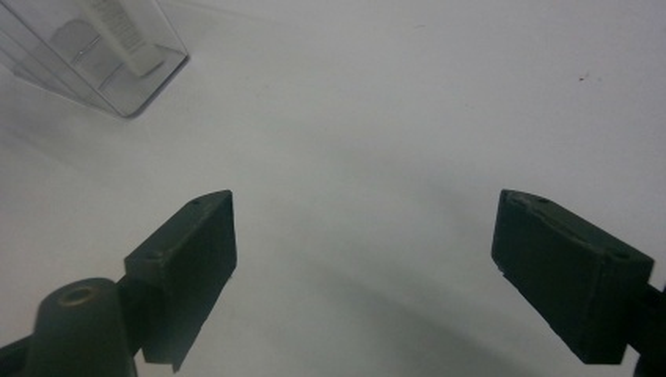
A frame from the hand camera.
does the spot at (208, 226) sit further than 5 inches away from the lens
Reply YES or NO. NO
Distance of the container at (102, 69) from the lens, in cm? 19.6 centimeters
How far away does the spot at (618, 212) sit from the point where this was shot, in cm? 13.3 centimeters
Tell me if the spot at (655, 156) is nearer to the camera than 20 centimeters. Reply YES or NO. YES
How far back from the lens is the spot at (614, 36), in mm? 175 millimeters
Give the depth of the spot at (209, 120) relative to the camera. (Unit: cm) 19.1 centimeters
